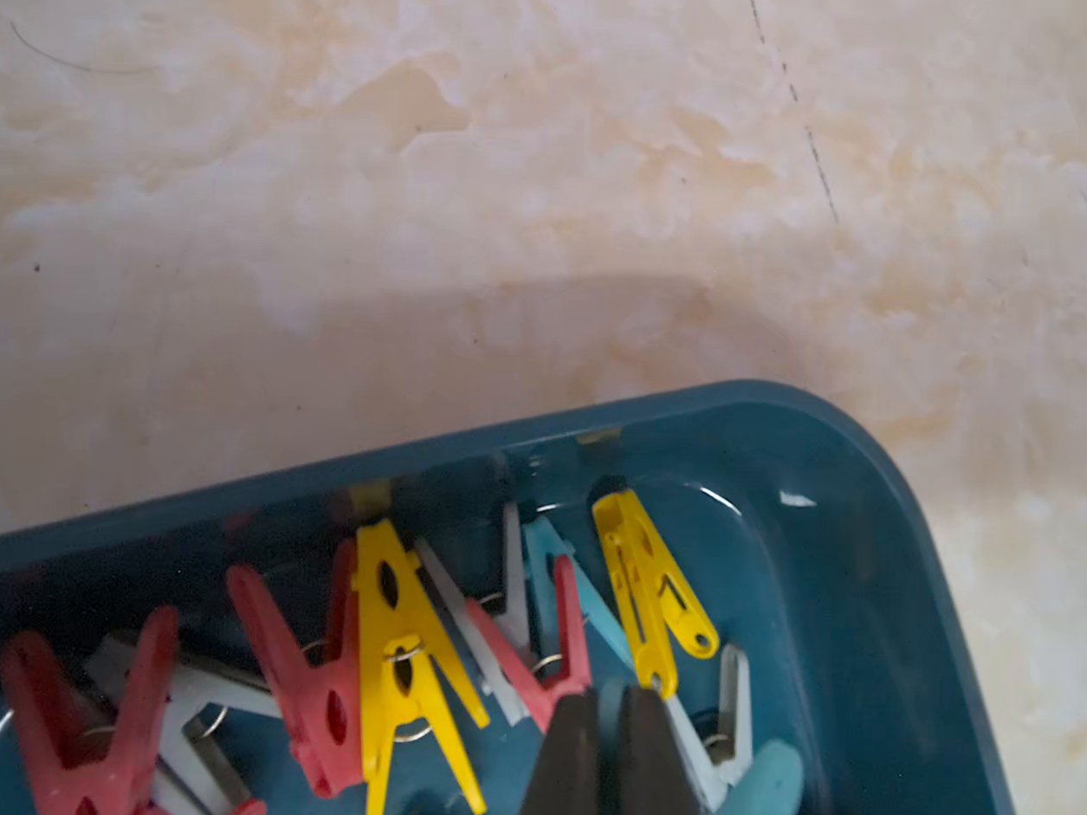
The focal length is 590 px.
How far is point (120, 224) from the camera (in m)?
0.172
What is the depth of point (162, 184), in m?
0.177
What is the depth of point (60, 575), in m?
0.112
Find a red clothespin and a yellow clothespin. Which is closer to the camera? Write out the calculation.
Red clothespin: at (89, 772), depth: about 12.4 cm
Yellow clothespin: at (656, 598), depth: about 17.3 cm
Comparison: 12.4 < 17.3
Closer: red clothespin
